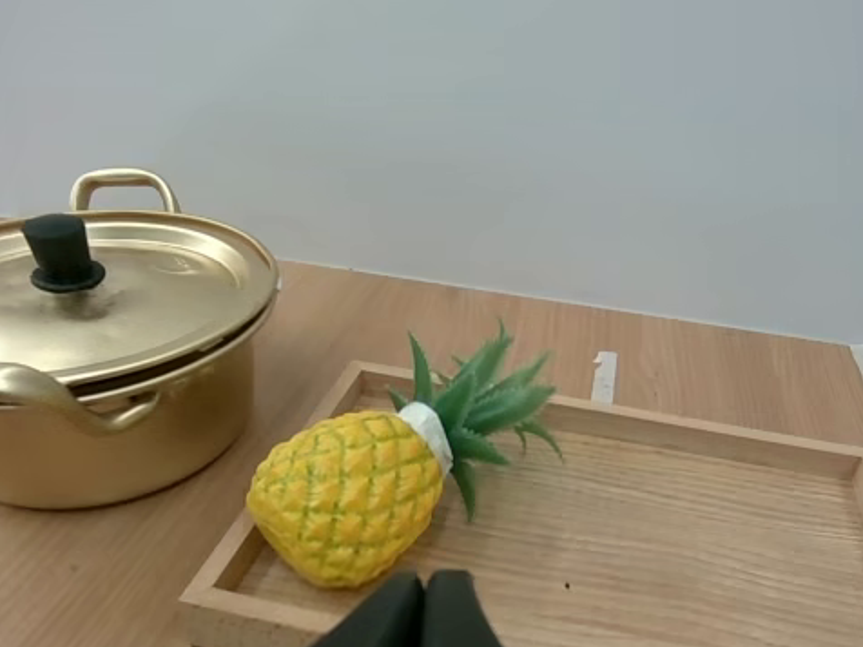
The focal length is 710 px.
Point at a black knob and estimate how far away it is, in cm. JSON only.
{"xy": [55, 234], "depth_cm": 28.2}
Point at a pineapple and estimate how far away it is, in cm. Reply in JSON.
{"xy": [345, 495], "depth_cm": 23.2}
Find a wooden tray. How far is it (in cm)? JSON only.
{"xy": [704, 586], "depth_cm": 27.9}
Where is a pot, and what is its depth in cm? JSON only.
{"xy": [91, 332], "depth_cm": 27.4}
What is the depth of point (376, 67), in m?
0.419
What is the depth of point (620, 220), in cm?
44.7
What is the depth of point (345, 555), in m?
0.232
